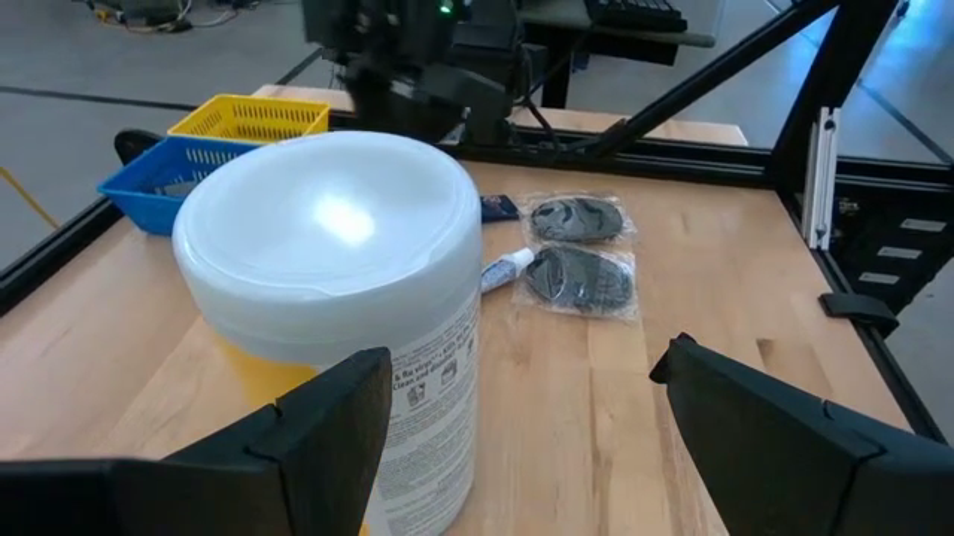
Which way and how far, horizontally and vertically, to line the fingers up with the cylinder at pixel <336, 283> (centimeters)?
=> Left 5.3cm, then up 0.4cm.
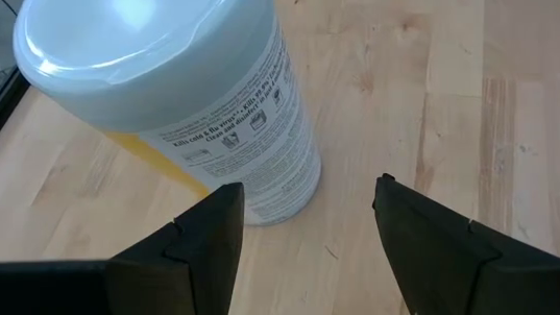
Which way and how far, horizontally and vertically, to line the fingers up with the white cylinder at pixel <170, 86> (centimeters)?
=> Left 4.7cm, then up 3.0cm.
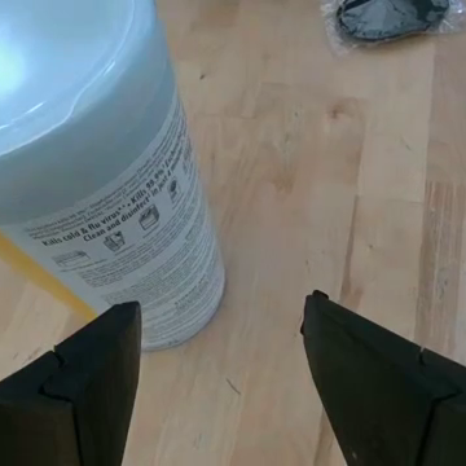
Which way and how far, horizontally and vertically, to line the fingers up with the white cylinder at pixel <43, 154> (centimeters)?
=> Left 4.8cm, then up 3.7cm.
